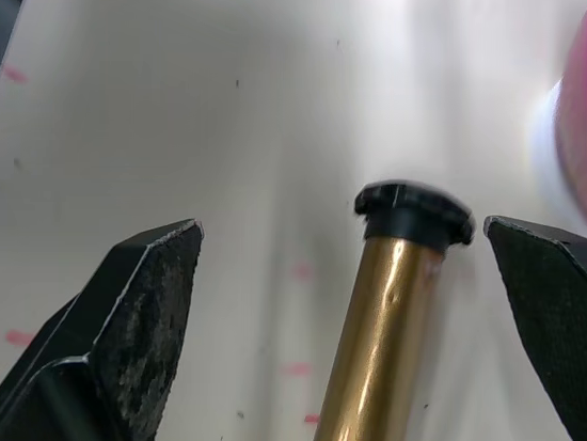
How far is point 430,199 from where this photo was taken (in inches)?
5.47

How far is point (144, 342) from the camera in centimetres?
6.9

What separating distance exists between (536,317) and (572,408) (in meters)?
0.02

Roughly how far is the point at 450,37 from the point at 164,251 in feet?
0.65

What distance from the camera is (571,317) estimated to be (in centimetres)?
6.9

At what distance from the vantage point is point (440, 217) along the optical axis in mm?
140

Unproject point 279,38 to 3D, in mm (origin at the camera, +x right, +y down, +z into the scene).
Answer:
(-7, -83, 188)

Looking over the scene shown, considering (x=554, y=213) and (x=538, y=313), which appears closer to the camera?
(x=538, y=313)

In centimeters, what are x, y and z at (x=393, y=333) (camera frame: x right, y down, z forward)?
(3.2, 3.6, 13.4)

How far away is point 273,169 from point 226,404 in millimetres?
91

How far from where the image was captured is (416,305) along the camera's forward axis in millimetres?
137

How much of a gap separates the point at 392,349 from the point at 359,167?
0.08 meters

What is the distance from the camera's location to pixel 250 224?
0.17m

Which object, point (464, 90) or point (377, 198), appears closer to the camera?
point (377, 198)

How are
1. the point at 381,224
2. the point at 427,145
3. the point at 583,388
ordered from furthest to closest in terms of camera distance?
the point at 427,145 → the point at 381,224 → the point at 583,388

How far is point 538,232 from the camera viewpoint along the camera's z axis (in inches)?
3.23

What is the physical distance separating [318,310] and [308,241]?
0.089ft

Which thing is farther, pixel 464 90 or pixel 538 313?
pixel 464 90

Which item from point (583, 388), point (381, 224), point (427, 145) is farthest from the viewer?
point (427, 145)

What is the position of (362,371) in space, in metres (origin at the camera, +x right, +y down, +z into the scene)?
(0.022, 0.048, 0.134)

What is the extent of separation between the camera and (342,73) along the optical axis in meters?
0.19

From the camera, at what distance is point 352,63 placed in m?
0.19

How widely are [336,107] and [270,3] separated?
0.06 metres
